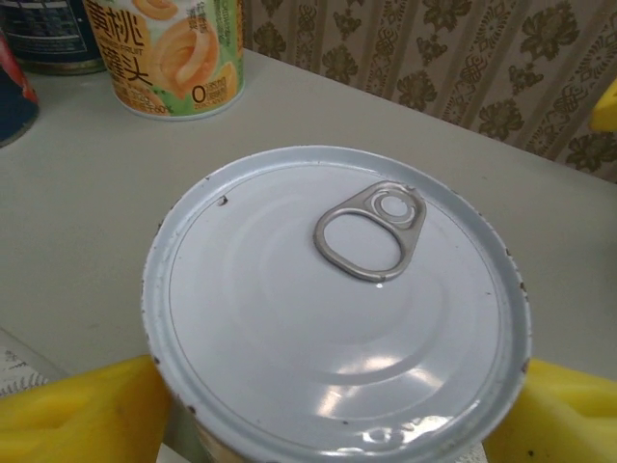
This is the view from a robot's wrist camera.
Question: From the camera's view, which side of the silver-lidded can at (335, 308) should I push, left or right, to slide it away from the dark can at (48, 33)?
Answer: left

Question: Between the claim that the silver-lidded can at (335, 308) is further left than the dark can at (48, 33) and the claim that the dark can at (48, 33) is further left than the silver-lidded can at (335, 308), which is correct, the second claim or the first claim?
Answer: the second claim

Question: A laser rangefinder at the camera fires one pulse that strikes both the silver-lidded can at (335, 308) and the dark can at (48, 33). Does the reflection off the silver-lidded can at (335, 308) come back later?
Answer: no

